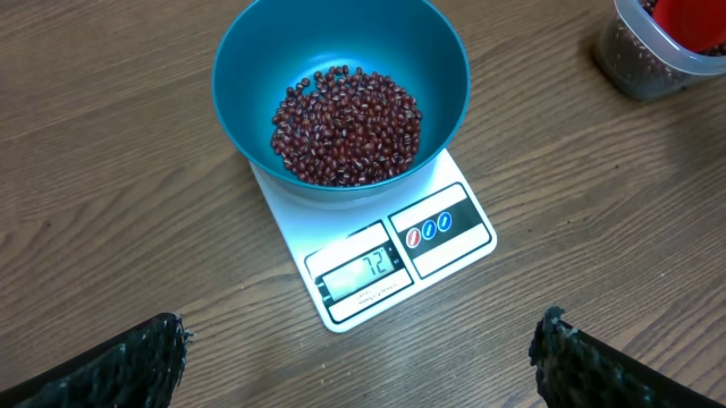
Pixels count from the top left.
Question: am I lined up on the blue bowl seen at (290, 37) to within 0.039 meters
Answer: No

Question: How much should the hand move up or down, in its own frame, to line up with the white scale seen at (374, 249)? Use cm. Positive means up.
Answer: -8.5

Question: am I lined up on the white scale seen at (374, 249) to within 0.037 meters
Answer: No

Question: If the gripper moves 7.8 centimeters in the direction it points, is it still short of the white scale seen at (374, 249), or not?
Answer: Yes

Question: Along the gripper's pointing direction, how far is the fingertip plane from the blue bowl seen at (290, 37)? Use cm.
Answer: 24.8

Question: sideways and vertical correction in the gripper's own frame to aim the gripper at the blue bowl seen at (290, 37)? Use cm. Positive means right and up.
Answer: [-5.8, 6.3]

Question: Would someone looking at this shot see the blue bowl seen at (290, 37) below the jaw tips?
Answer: No

